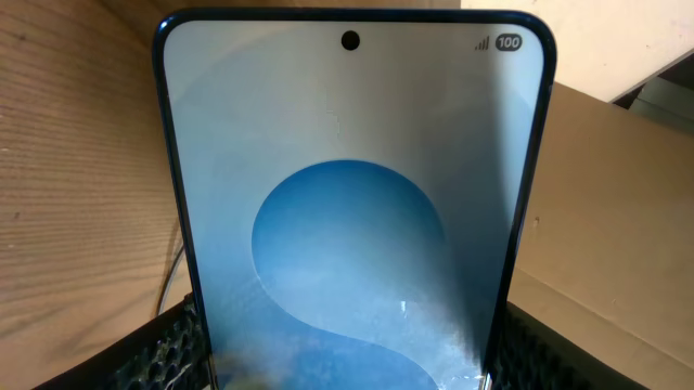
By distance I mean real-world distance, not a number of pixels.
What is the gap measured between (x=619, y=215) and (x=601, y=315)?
215mm

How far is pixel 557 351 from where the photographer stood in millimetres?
66

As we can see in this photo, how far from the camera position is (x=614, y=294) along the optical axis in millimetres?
725

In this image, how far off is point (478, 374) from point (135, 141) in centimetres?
22.4

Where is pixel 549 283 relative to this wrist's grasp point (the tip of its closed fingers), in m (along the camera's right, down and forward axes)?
(0.438, 0.159, 0.672)

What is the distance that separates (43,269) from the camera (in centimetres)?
20.9

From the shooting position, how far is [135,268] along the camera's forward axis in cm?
27.8

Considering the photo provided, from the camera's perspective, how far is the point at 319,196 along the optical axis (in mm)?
74

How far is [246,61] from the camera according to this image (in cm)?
6.6

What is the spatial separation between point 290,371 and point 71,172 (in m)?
0.18

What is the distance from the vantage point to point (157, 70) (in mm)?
67

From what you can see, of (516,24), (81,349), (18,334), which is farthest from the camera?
(81,349)

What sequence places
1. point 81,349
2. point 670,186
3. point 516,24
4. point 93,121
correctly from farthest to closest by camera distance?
point 670,186, point 81,349, point 93,121, point 516,24

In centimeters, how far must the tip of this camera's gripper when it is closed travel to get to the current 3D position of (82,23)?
17.9

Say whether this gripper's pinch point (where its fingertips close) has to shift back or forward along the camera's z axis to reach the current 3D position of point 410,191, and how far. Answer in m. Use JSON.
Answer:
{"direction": "back", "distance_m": 0.022}

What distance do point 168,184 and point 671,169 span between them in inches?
35.13

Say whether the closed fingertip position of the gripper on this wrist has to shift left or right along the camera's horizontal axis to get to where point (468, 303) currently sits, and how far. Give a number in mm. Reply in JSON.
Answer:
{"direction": "right", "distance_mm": 29}

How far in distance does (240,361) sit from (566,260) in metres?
0.84

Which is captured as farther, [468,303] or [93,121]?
[93,121]

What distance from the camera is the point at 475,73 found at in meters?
0.07

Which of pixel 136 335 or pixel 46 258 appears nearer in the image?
pixel 136 335

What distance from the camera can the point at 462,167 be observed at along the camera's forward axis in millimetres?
71

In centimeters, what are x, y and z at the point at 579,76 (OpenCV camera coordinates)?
(46.4, -24.1, 70.4)

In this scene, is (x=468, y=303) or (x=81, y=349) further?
(x=81, y=349)

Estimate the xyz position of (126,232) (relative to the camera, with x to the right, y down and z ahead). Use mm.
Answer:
(-160, 26, 250)

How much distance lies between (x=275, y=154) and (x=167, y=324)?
0.148ft

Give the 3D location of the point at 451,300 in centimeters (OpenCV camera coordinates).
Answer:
(2.4, 2.4, 8.2)
